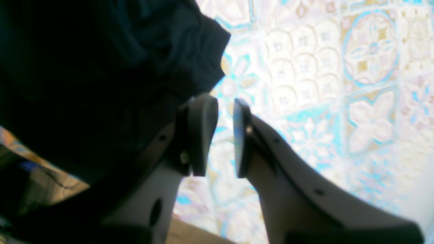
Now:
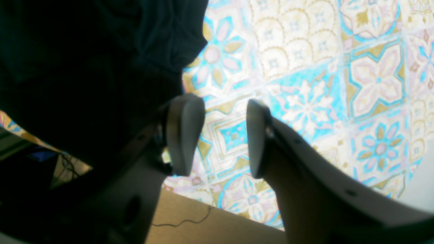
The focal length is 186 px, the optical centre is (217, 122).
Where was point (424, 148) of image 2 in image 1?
[408, 183]
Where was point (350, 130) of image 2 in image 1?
[345, 164]
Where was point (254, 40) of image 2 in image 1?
[267, 78]
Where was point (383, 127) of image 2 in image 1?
[374, 163]
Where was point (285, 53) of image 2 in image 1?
[294, 91]
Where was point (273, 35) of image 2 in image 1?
[285, 75]
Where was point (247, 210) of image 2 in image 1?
[249, 241]
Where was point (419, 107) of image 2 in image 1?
[406, 146]
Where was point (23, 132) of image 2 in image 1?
[27, 152]
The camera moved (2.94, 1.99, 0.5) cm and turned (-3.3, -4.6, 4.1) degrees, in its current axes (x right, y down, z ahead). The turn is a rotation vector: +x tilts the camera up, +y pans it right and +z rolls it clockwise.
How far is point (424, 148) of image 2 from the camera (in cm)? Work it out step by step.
Same point in image 1: (408, 183)
Lens distortion: too large to triangulate
Depth ≈ 25.5 cm
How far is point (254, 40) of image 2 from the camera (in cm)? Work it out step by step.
Same point in image 1: (267, 78)
Lens distortion: small
Without the rotation = (267, 78) rotated by (3.3, 4.6, -4.1) degrees = (281, 61)
Shift in x = 281 - 254 = 27 px
Pixels from centre = 281 - 217 = 64 px
Depth = (focal length × move right - pixels from centre × move ahead) / shift = (186 × 2.94 - 64 × 0.5) / 27 = (546.84 - 32) / 27 = 514.84 / 27 = 19.1 cm
